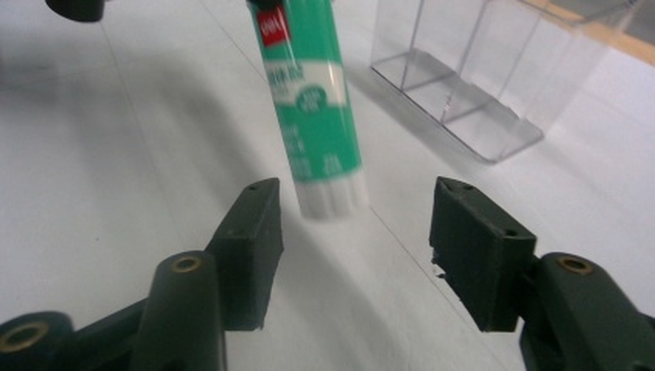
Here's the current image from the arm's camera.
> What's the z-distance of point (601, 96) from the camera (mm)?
about 251 mm
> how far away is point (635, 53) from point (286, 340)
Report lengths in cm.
about 40.2 cm
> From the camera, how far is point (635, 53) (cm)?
about 31.5 cm
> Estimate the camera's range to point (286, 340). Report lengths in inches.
about 5.3 in
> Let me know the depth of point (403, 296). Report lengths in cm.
about 14.9 cm
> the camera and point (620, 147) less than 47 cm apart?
yes
